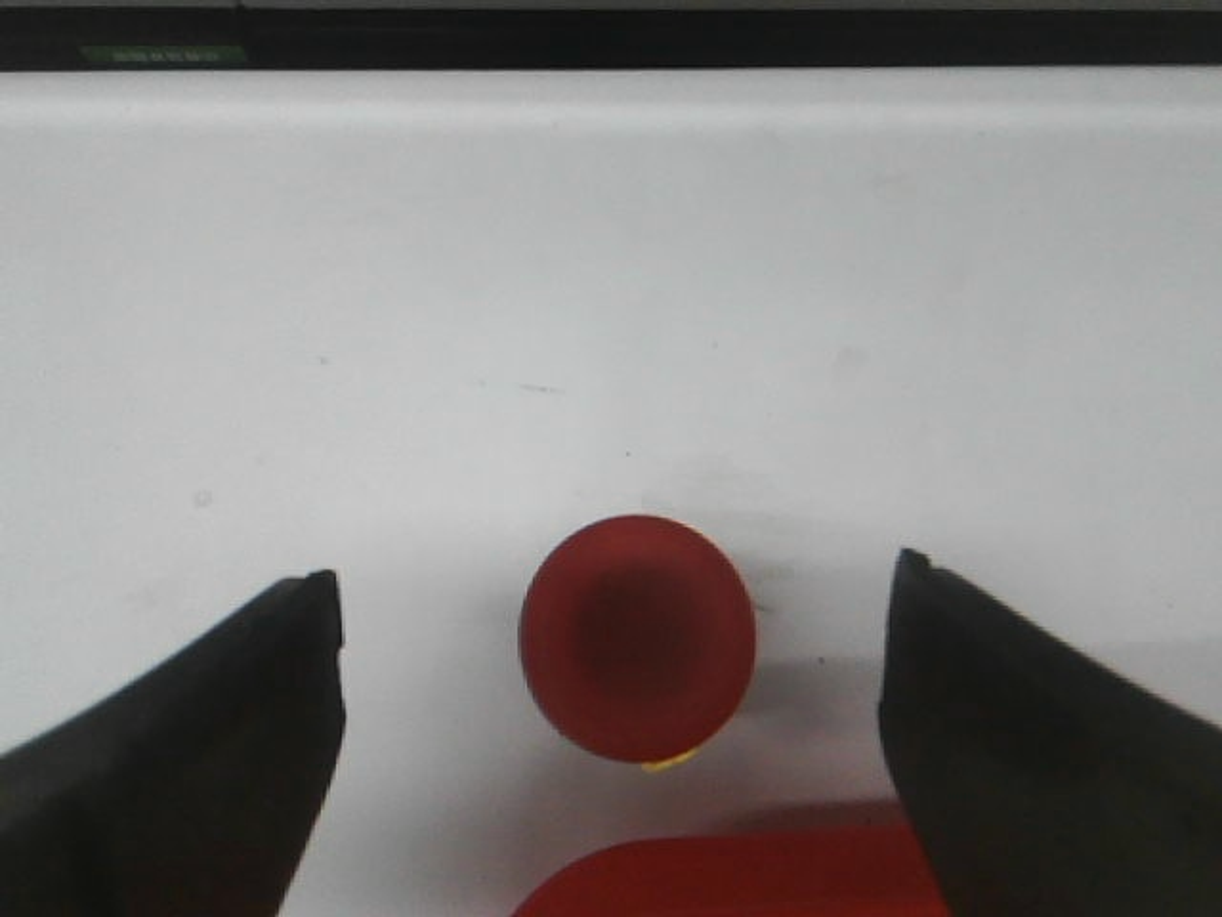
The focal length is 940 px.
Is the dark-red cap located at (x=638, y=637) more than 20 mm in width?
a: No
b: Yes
b
